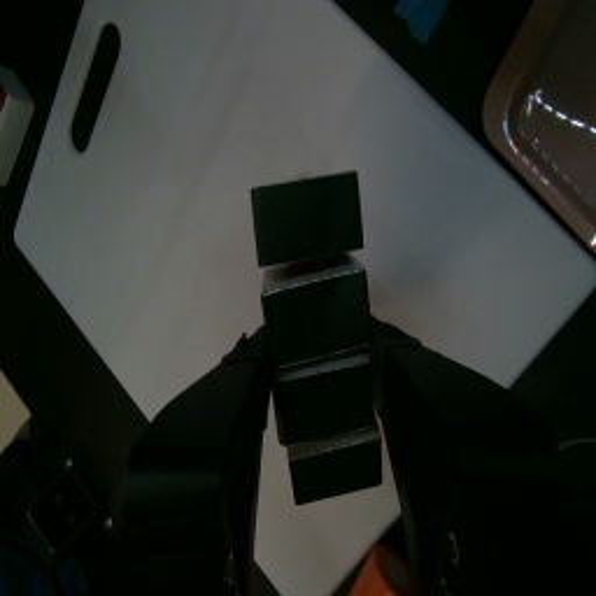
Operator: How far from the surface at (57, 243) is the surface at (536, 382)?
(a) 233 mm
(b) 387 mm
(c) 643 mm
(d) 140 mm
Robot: (b) 387 mm
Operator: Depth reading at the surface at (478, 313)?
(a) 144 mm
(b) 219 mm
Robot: (b) 219 mm
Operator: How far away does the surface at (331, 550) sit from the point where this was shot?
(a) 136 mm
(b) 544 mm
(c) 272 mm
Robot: (c) 272 mm
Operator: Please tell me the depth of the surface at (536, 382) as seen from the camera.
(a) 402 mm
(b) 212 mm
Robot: (b) 212 mm
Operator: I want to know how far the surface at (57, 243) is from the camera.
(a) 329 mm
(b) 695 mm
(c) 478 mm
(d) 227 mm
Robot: (a) 329 mm
